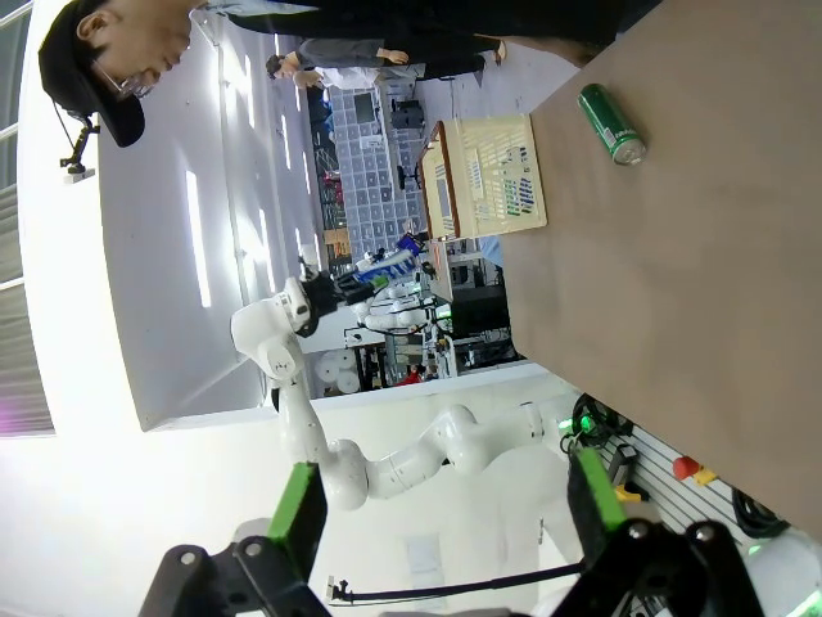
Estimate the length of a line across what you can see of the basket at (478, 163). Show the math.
Real span ≈ 24.2 cm
Opposite edges: (472, 120), (489, 235)
Span in pixels = √((489 - 472)² + (235 - 120)²) = 116 px
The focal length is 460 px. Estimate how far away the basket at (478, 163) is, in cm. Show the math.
Distance = focal length · real span / span in pixels = 460 · 24.2 / 116 = 96.0 cm
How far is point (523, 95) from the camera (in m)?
2.89
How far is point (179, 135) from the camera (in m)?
3.07
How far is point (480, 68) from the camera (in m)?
3.50
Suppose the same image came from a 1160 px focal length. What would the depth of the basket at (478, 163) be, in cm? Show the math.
Distance = focal length · real span / span in pixels = 1160 · 24.2 / 116 = 242.0 cm
